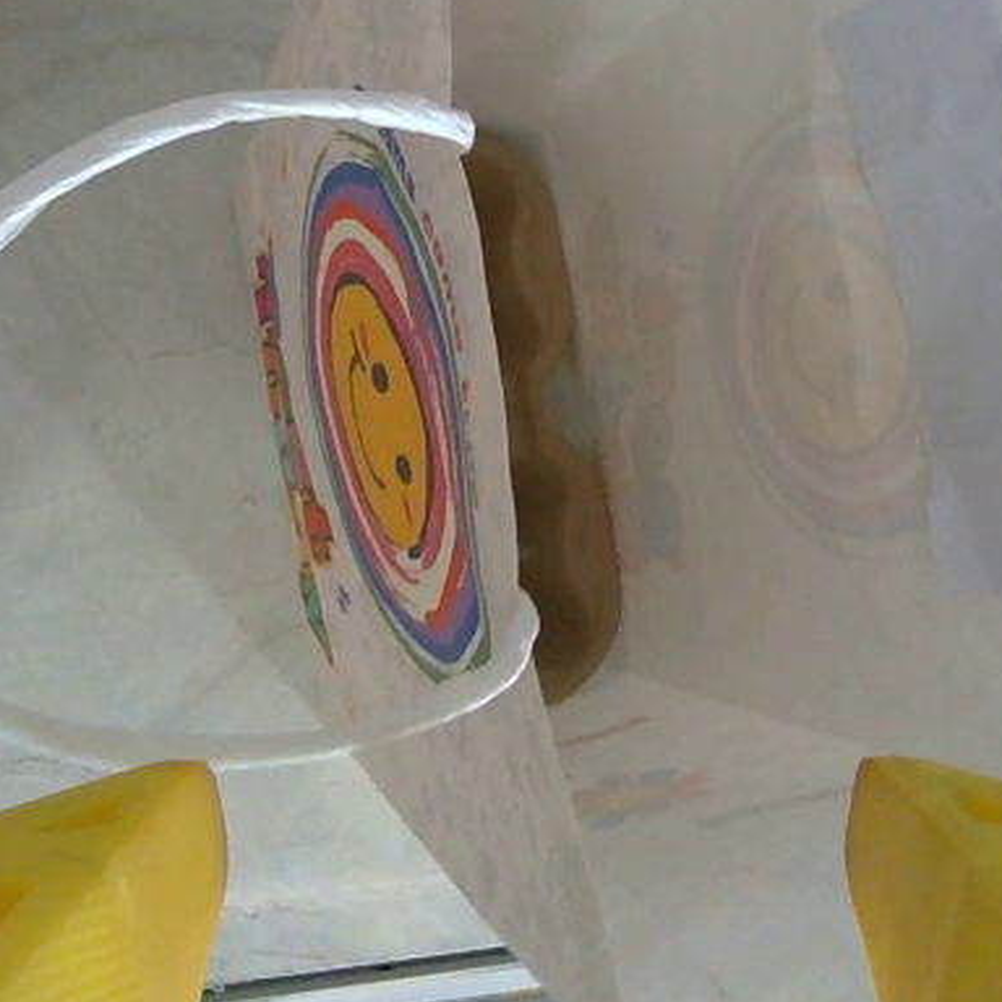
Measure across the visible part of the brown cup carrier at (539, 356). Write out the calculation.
Actual size ≈ 20.2 cm
Endpoints: (512, 148), (583, 681)
Size in the image = √((583 - 512)² + (681 - 148)²) = 538 px
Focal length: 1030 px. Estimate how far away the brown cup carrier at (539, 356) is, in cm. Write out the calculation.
Depth = focal length · actual size / size in the image = 1030 · 20.2 / 538 = 38.7 cm
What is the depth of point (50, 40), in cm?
37.3
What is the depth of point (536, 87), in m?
0.356
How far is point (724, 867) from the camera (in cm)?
21.7
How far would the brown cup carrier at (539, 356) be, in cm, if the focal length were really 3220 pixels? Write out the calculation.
Depth = focal length · actual size / size in the image = 3220 · 20.2 / 538 = 120.9 cm
